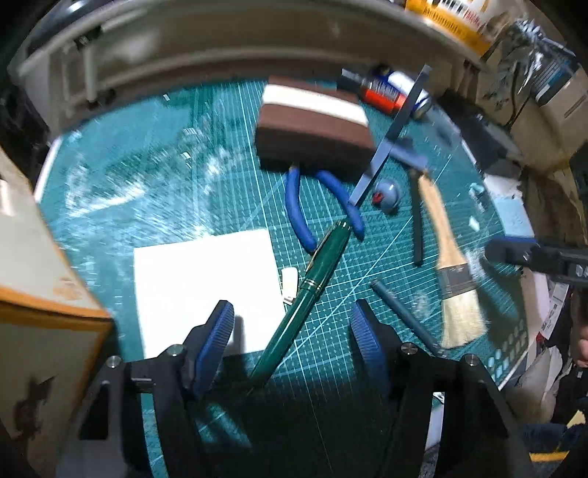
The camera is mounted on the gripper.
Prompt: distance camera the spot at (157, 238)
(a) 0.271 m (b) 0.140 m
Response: (b)

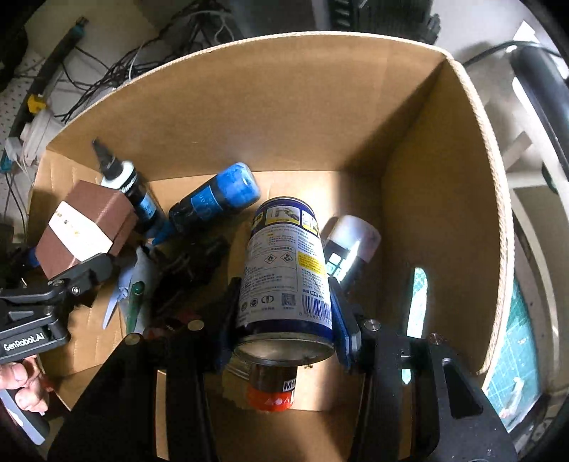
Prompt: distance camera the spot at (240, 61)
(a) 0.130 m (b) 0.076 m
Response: (b)

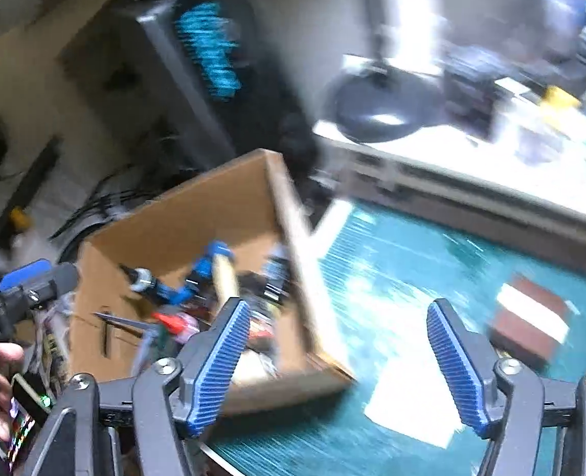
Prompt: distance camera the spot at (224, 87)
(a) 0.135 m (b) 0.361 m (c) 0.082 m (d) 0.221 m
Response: (b)

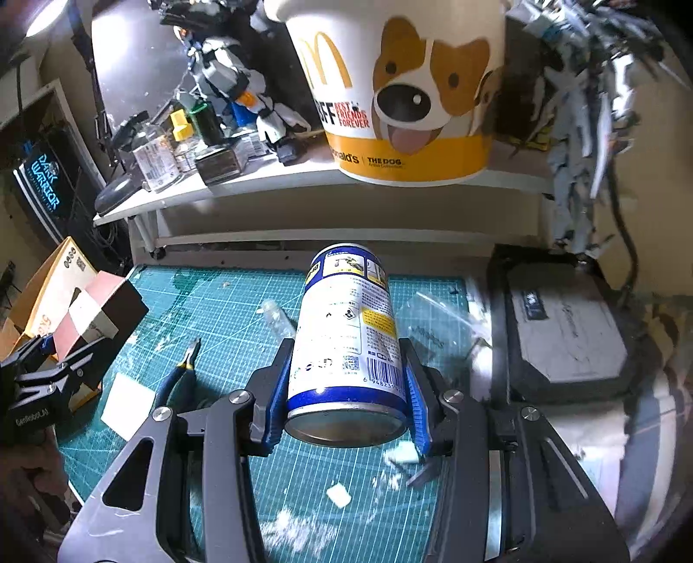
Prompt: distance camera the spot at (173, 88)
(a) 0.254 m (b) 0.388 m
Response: (a)

